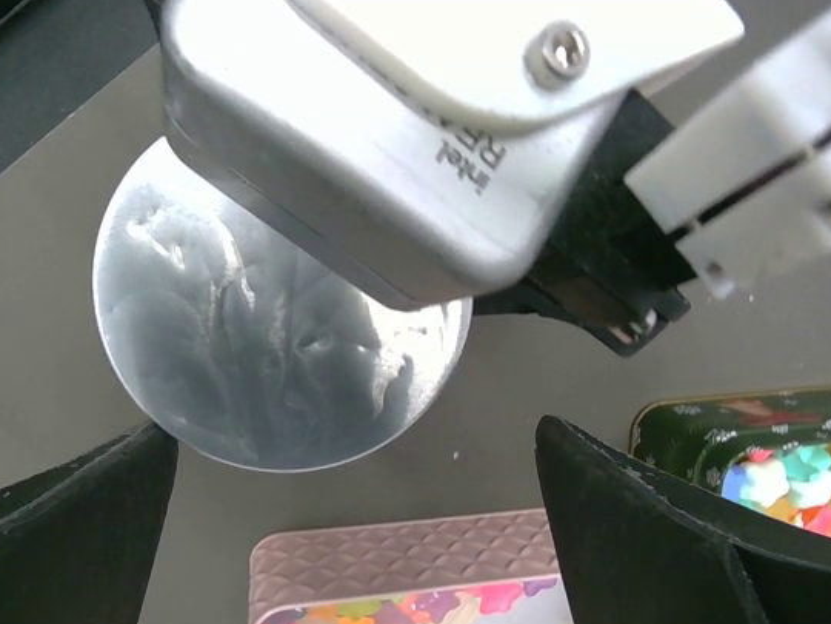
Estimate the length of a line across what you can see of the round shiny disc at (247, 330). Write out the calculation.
Physical span ≈ 7.9 cm
Endpoints: (95, 250), (414, 418)
Span in pixels = √((414 − 95)² + (418 − 250)²) = 361 px
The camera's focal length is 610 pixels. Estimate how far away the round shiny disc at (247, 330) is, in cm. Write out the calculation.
Depth = focal length × physical span ÷ span in pixels = 610 × 7.9 ÷ 361 = 13.3 cm
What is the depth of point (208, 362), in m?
0.132
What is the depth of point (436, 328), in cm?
13.9
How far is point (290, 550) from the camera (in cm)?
24.0
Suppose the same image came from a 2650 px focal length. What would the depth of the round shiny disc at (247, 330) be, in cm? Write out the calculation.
Depth = focal length × physical span ÷ span in pixels = 2650 × 7.9 ÷ 361 = 58.0 cm
